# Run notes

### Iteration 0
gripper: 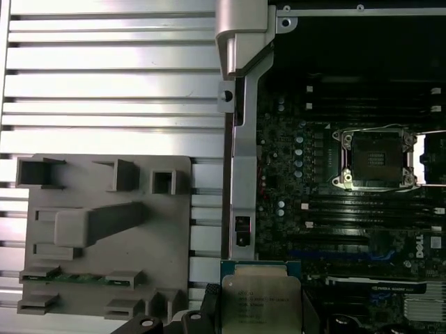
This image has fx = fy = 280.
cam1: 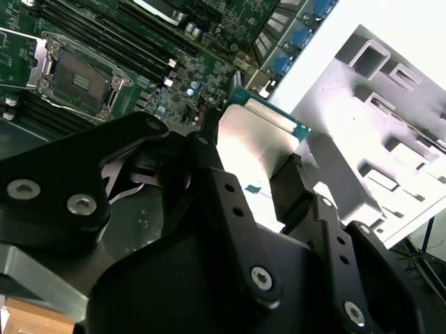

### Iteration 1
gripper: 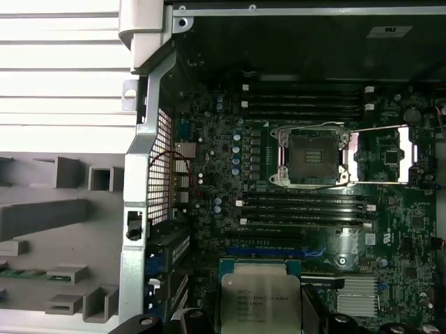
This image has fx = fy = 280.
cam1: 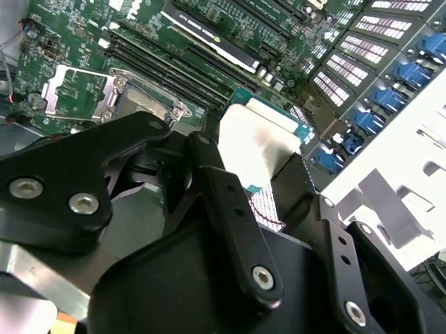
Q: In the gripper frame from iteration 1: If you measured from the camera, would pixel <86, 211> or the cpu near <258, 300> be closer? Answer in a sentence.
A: Looking at pixel <86, 211> and the cpu near <258, 300>, the camera sits closer to the cpu near <258, 300>.
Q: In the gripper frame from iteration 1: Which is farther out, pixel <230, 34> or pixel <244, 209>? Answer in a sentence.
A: Of pixel <230, 34> and pixel <244, 209>, the camera is farther from pixel <244, 209>.
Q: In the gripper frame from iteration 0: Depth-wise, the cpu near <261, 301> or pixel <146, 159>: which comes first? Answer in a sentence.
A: Between the cpu near <261, 301> and pixel <146, 159>, the one more in the foreground is the cpu near <261, 301>.
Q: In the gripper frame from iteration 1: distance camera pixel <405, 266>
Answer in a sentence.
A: The distance from the camera to pixel <405, 266> comes out to 312 millimeters.
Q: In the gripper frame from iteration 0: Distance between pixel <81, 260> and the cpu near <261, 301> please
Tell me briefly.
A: Straight-line distance, pixel <81, 260> to the cpu near <261, 301>: 300 millimeters.
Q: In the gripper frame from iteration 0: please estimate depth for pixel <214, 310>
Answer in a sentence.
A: The z-distance from the camera to pixel <214, 310> is 114 millimeters.
